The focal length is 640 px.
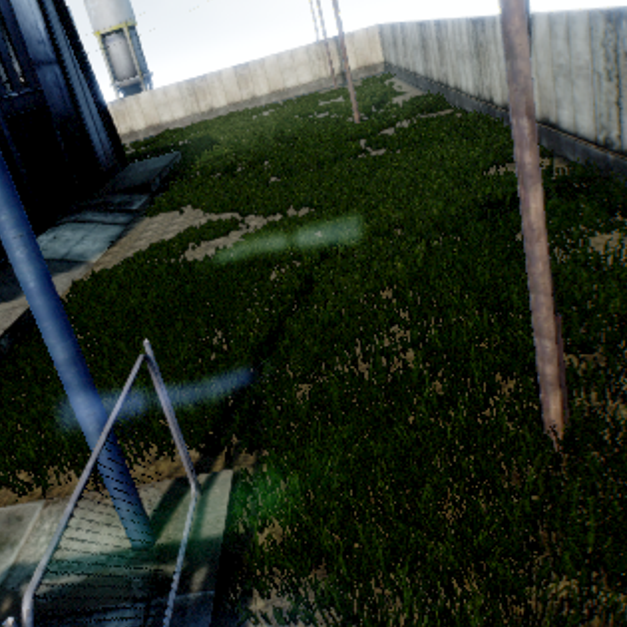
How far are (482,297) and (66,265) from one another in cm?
1381

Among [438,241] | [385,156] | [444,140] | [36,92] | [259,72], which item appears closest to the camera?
[438,241]

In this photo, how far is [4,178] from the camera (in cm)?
549

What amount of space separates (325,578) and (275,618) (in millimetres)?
602

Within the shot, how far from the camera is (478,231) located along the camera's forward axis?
14.0m

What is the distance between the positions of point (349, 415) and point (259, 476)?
148cm

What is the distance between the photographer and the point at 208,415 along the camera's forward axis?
31.8 feet

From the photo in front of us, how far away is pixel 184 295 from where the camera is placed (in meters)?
14.7

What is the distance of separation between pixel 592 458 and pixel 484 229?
7.93 meters

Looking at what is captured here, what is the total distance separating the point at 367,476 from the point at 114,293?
31.8ft

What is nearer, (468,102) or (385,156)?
(385,156)

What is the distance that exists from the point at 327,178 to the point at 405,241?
836 centimetres

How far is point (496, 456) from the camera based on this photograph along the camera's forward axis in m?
7.41

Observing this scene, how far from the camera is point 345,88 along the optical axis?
4691cm

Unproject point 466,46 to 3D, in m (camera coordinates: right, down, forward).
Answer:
(5.76, -10.31, 25.50)

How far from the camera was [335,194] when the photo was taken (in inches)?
762

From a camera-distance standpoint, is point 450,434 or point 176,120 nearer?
point 450,434

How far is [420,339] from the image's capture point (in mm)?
10489

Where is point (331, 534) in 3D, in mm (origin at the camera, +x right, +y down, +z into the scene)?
(162, 2443, 7160)

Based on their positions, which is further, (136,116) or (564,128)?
(136,116)

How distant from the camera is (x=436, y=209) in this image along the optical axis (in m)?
15.6

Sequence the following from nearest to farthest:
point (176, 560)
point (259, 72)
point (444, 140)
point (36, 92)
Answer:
point (176, 560)
point (444, 140)
point (36, 92)
point (259, 72)

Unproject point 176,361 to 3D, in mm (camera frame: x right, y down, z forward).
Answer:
(-2493, 852, 11189)
